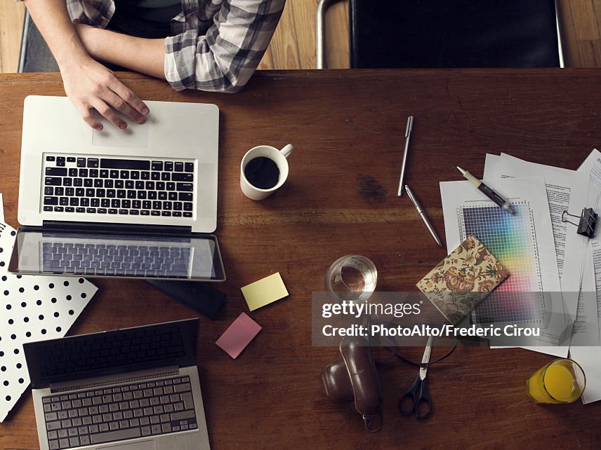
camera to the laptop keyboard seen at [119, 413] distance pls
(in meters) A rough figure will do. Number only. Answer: 1.2
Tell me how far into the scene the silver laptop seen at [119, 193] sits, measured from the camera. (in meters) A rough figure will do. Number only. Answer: 1.3
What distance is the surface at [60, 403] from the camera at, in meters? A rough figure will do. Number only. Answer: 1.2
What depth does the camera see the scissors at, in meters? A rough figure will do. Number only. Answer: 1.3
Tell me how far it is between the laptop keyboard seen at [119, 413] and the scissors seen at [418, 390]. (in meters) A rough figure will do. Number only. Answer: 0.6
